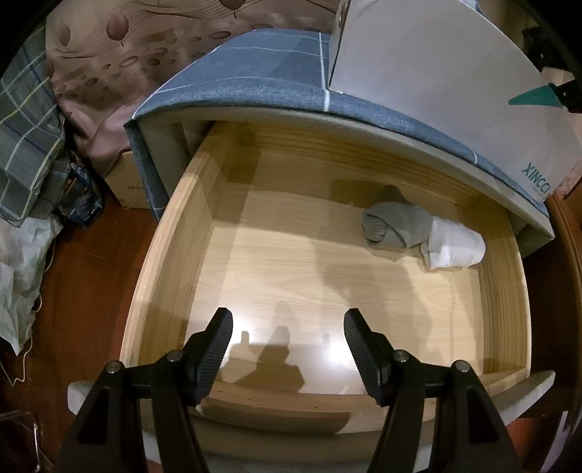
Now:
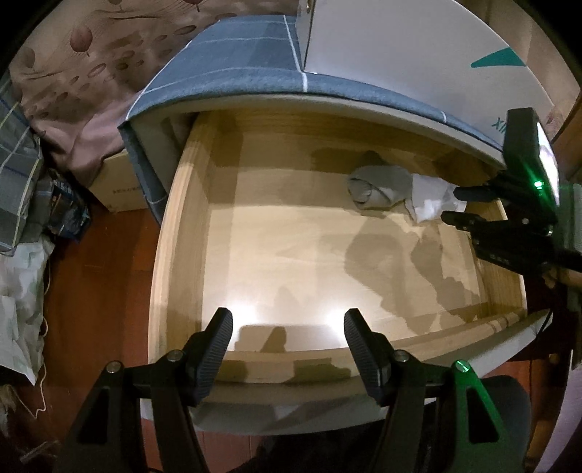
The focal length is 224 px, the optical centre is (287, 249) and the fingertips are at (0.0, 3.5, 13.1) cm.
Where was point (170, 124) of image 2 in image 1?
[181, 130]
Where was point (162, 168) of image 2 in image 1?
[168, 174]
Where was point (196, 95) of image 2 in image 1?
[205, 102]
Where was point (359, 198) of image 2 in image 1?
[372, 237]
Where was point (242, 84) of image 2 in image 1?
[256, 95]
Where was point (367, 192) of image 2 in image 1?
[382, 231]
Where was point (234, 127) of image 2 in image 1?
[252, 143]
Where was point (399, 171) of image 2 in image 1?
[419, 212]
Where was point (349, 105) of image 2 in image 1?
[373, 132]
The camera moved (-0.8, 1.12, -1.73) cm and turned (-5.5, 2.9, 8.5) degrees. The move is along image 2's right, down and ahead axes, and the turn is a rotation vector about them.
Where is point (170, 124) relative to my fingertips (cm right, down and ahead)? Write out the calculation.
Same point in image 1: (181, 130)
Lens distortion: too large to triangulate
Estimated depth ~ 16.3 cm
Right of the camera ~ -10.9 cm
Down from the camera ~ -11.6 cm
Offset = (right, down, depth) - fingertips = (-10.9, -11.6, 16.3) - (0.0, 3.5, 13.1) = (-10.9, -15.1, 3.2) cm
Would the fingertips close on that exact spot? no
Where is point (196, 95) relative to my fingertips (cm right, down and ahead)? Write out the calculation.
Same point in image 1: (205, 102)
Lens distortion: large, but it has little effect on this depth
With the camera's turn undone = (205, 102) rotated by (5.5, -2.9, -8.5) degrees = (161, 82)
Parallax in x = 161 - 196 = -35 px
Pixels from centre = 161 - 287 = -126 px
Depth = (focal length * move right - pixels from centre * move ahead) / parallax = (224 * (-0.8) - (-126) * (-1.73)) / (-35) = (-179.2 - 217.98) / (-35) = -397.18 / (-35) = 11.3 cm
Right of the camera ~ -6.0 cm
Down from the camera ~ -10.2 cm
Offset = (right, down, depth) - fingertips = (-6.0, -10.2, 11.3) - (0.0, 3.5, 13.1) = (-6.0, -13.7, -1.8) cm
Would the fingertips close on that exact spot? no
